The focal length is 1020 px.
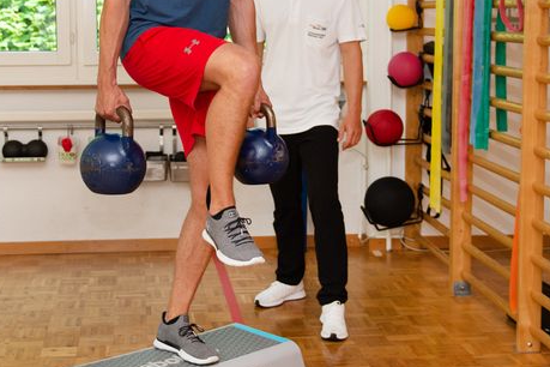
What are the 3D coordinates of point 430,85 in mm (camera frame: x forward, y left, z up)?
(4993, -756, 476)

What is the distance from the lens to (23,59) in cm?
504

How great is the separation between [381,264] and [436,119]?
0.78 meters

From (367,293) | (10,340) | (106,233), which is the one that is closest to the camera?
(10,340)

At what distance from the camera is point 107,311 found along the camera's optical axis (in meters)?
4.09

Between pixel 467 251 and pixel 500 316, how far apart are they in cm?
38

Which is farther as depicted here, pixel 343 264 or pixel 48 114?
pixel 48 114

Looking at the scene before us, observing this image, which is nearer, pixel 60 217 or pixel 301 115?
pixel 301 115

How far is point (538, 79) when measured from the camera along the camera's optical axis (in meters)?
3.42

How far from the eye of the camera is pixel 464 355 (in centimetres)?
358

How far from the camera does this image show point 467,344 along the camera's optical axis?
3698 millimetres

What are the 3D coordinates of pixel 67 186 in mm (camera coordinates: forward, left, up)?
(5116, 1042, -15)

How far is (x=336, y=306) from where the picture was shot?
12.2 feet

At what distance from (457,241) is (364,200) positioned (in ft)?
2.01

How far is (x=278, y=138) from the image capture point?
2954 millimetres

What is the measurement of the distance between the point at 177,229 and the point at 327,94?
63.8 inches

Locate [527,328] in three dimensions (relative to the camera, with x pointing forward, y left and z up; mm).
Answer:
(3602, -868, -494)

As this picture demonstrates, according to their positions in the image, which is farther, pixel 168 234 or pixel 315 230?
pixel 168 234

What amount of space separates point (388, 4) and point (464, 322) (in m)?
1.85

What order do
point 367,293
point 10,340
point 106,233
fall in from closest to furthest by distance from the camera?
point 10,340 < point 367,293 < point 106,233

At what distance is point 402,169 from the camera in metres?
5.25

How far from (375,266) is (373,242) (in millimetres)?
376

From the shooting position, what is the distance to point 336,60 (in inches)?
154
